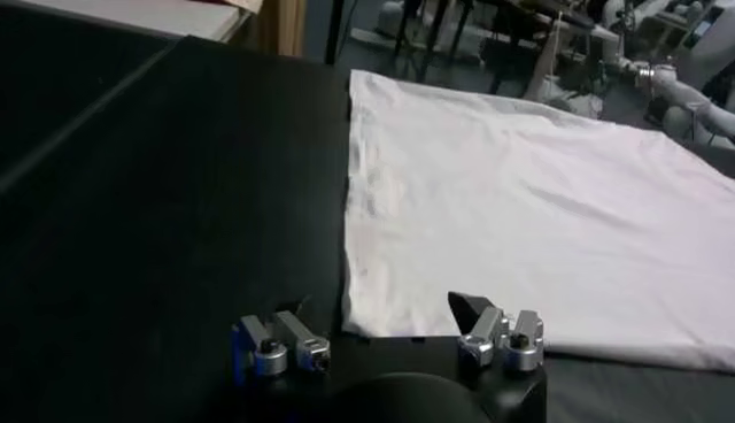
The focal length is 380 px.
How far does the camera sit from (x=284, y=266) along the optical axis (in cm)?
27.2

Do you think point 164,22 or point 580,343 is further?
point 164,22

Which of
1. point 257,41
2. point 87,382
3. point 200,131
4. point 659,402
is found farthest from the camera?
point 257,41

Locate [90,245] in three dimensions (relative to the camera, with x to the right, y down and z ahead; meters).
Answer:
(-0.185, 0.021, 0.249)

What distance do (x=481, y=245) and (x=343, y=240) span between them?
0.124 m

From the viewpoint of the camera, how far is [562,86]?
264.8 centimetres

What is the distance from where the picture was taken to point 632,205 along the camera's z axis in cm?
45.0

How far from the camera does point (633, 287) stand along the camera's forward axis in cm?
33.5

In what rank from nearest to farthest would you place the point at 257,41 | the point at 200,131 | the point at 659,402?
the point at 659,402
the point at 200,131
the point at 257,41

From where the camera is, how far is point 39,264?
23.0 cm

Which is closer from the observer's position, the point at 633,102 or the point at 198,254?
the point at 198,254

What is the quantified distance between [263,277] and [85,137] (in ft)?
0.720

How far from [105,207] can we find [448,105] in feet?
1.434

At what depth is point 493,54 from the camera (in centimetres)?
373.8

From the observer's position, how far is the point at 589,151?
0.537 meters

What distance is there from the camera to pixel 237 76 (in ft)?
1.576

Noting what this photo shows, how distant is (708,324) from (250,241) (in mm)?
385

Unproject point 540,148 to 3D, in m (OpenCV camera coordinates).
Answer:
(0.233, -0.087, 0.511)

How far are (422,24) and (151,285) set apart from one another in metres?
3.863

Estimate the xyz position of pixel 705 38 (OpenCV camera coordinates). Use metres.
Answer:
(1.413, -0.730, 1.570)

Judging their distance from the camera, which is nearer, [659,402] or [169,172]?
[659,402]

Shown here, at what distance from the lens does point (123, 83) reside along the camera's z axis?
0.409m

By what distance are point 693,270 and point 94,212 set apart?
537 mm
